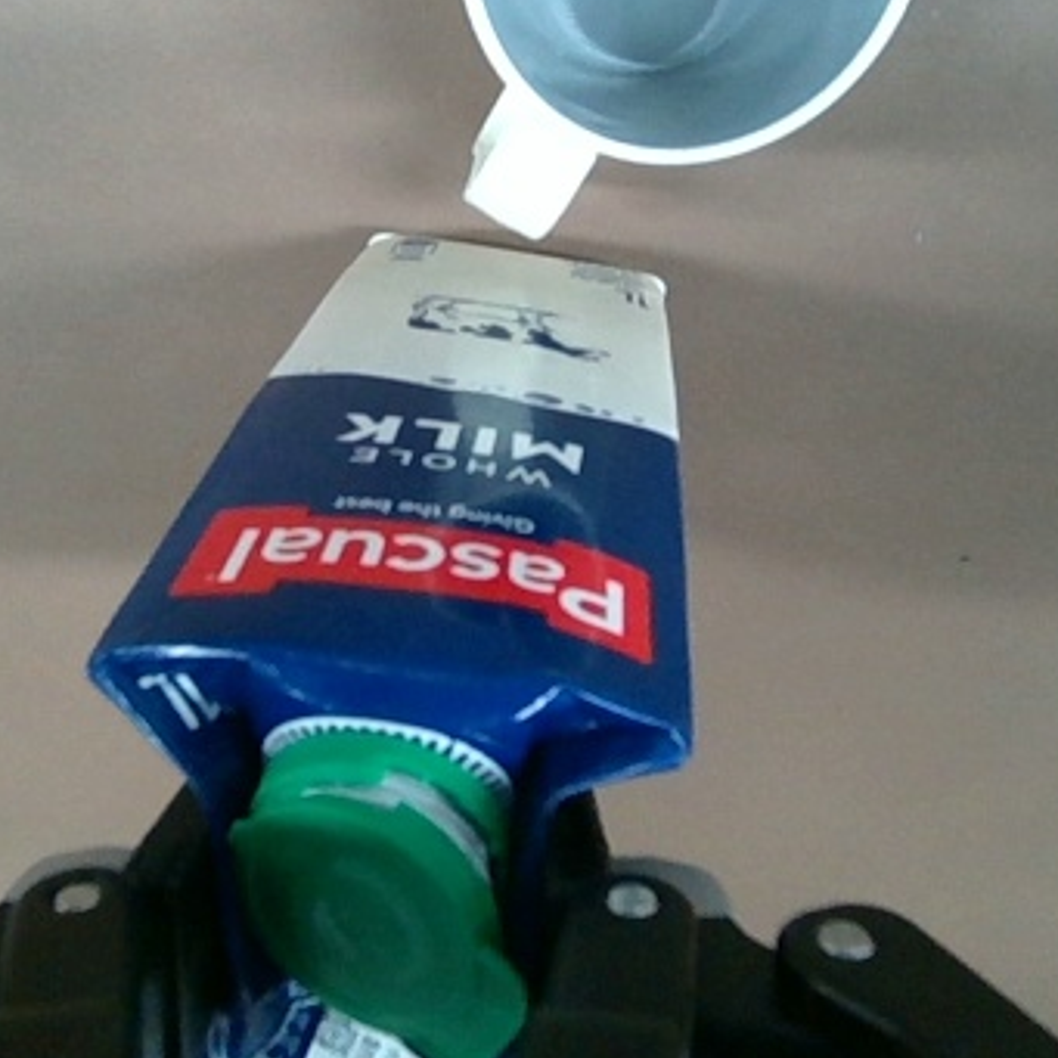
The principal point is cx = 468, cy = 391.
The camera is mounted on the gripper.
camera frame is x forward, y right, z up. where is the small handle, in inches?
(9.1, 0.5, 1.8)
